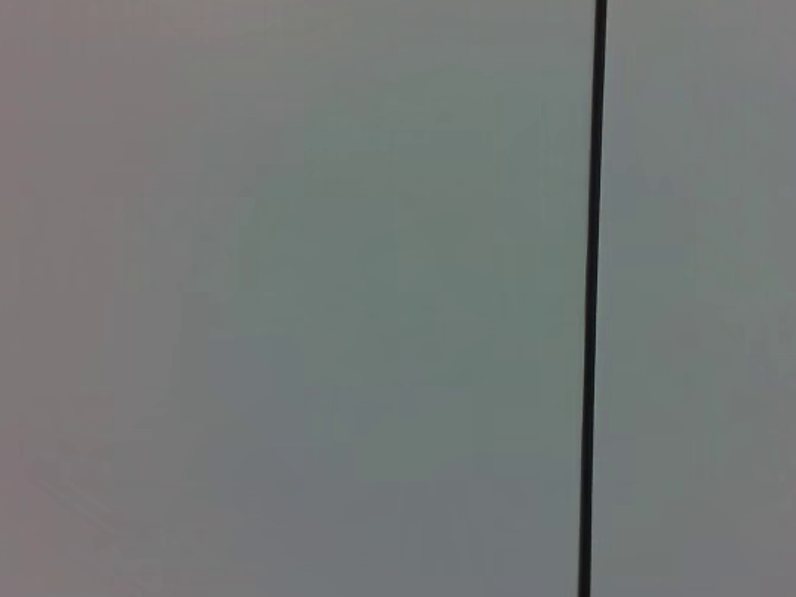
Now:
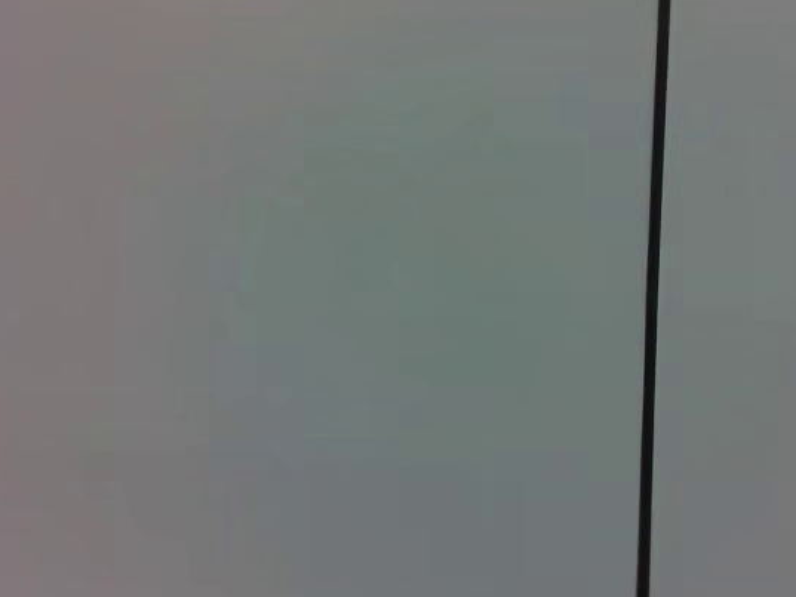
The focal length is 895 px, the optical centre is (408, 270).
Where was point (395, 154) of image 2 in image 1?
[345, 160]
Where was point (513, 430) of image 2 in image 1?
[460, 427]
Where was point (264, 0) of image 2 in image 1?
[217, 10]
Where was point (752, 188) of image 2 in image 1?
[686, 193]
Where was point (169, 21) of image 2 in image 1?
[124, 30]
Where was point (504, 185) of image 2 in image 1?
[451, 190]
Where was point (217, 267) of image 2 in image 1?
[171, 270]
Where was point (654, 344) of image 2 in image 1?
[595, 342]
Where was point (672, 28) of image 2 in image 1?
[609, 40]
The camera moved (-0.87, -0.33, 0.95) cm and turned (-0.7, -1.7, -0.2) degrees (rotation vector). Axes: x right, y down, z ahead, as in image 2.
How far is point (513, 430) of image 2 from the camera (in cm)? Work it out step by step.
Match in image 1: (460, 427)
Lens distortion: small
With the camera's turn undone = (460, 427) rotated by (0.7, 1.7, 0.2) degrees = (486, 416)
Shift in x = 486 - 513 = -27 px
Pixels from centre = 486 - 408 = 78 px
Depth = (focal length * move right - pixels from centre * move ahead) / shift = (895 * (-0.87) - 78 * 0.95) / (-27) = (-778.65 - 74.1) / (-27) = -852.75 / (-27) = 31.6 cm
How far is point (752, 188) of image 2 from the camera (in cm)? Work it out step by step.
Match in image 1: (686, 193)
Lens distortion: small
With the camera's turn undone = (686, 193) rotated by (0.7, 1.7, 0.2) degrees = (716, 182)
Shift in x = 716 - 752 = -36 px
Pixels from centre = 716 - 408 = 308 px
Depth = (focal length * move right - pixels from centre * move ahead) / shift = (895 * (-0.87) - 308 * 0.95) / (-36) = (-778.65 - 292.6) / (-36) = -1071.25 / (-36) = 29.8 cm
